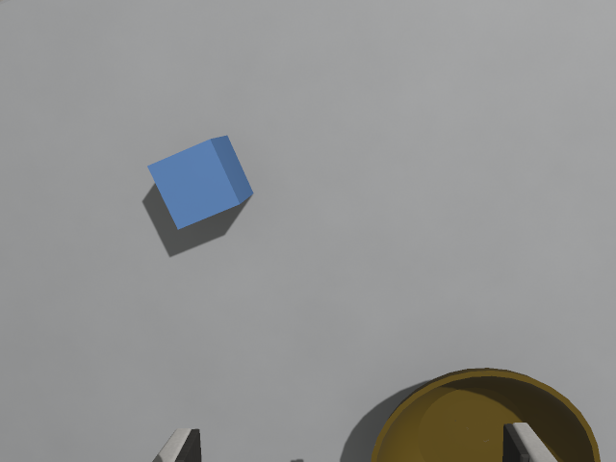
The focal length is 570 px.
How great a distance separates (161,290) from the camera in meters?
0.328

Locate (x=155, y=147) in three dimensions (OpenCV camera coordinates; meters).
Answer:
(-0.081, -0.045, 0.311)

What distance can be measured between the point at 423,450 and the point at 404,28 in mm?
237

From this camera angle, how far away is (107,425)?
351mm

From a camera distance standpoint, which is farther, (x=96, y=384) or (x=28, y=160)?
(x=96, y=384)

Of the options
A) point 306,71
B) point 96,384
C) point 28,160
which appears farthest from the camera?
point 96,384

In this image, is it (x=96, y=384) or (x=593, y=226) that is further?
(x=96, y=384)

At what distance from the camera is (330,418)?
335 mm

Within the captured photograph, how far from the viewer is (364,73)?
291mm

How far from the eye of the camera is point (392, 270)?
0.312m

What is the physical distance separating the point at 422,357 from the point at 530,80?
16.2 centimetres

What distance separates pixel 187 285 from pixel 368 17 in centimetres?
17.5

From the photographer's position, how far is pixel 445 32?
0.282 metres

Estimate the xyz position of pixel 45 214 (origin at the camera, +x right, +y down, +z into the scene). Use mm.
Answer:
(-145, -9, 325)

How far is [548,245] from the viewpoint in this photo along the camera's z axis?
0.300 meters

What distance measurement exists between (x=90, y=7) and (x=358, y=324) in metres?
0.219

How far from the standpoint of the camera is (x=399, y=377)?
1.067 feet

